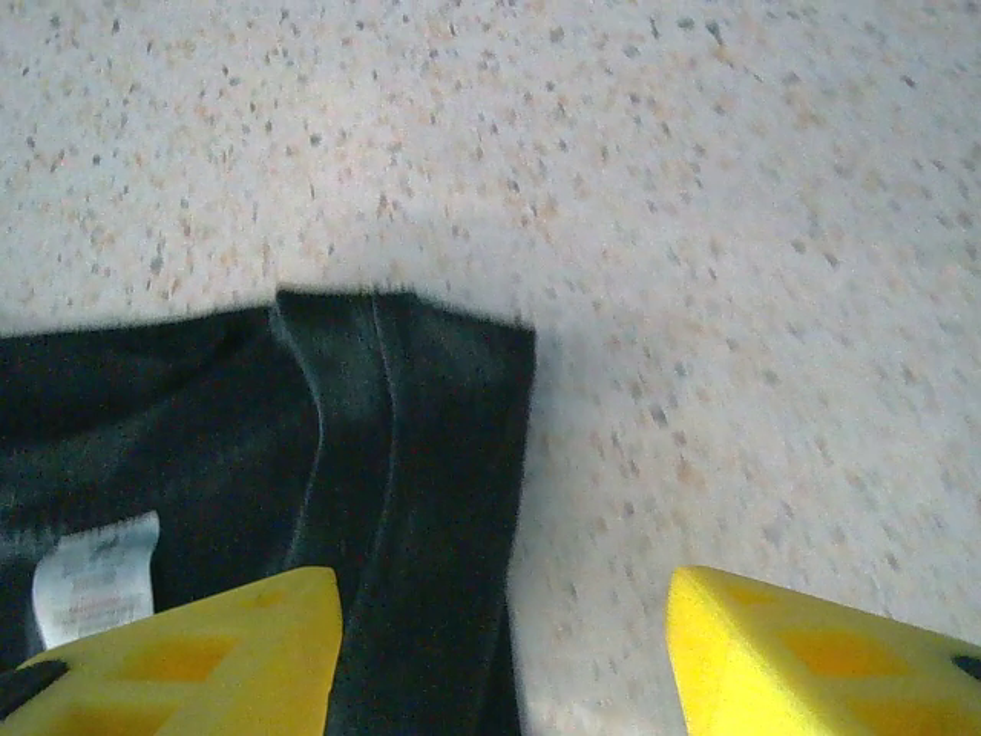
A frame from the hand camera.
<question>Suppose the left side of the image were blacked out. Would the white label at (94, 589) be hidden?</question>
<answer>yes</answer>
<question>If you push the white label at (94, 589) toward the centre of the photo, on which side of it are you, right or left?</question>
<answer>left</answer>
